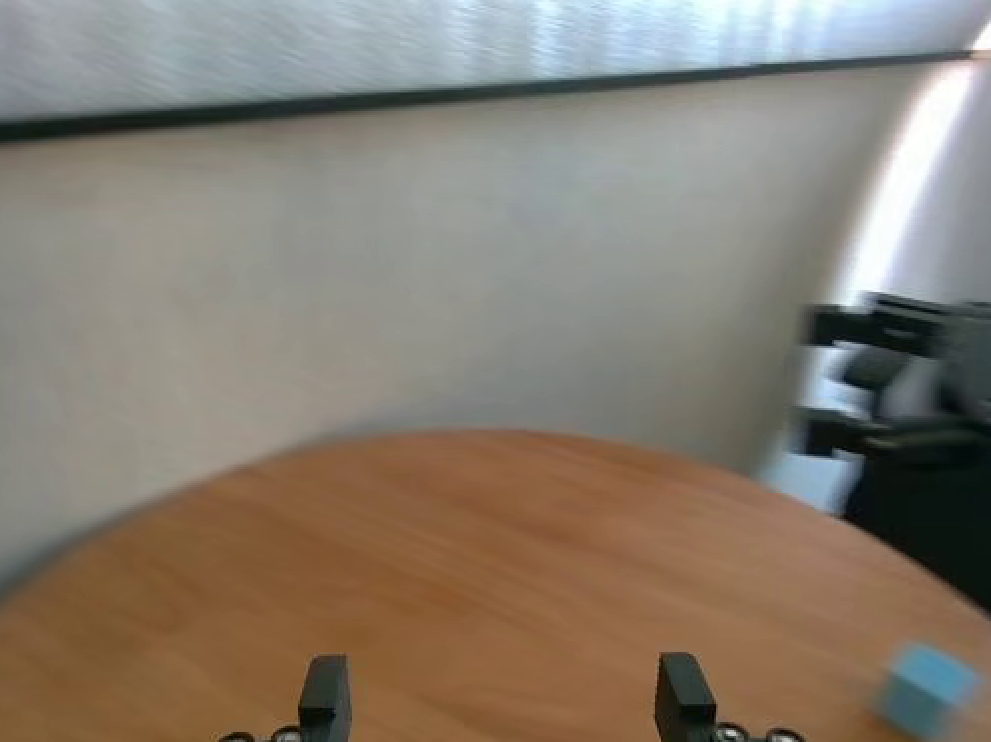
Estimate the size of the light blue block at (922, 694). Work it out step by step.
Physical size: about 4.3 cm
Edge pixels: (900, 729), (947, 655)
Apparent size = sqrt((947 - 900)^2 + (729 - 655)^2) = 88 px
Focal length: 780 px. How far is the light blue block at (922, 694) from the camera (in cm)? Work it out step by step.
Distance from the camera = focal length * physical size / apparent size = 780 * 4.3 / 88 = 38.1 cm
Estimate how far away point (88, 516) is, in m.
0.512
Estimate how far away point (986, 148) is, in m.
1.182
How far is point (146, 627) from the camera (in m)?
0.434
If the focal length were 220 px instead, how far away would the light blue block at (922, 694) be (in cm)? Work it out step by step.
Distance from the camera = focal length * physical size / apparent size = 220 * 4.3 / 88 = 10.8 cm
